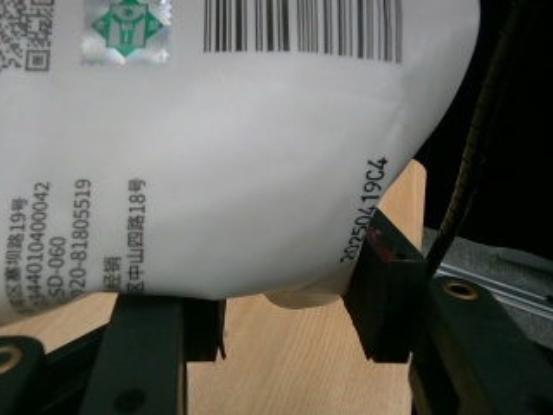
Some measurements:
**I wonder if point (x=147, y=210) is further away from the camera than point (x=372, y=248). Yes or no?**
No.

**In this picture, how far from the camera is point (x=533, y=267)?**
1276 millimeters.

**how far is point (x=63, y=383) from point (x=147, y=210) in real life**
33 millimeters.

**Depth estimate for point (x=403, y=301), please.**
74 millimeters.

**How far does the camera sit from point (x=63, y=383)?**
60 millimeters.

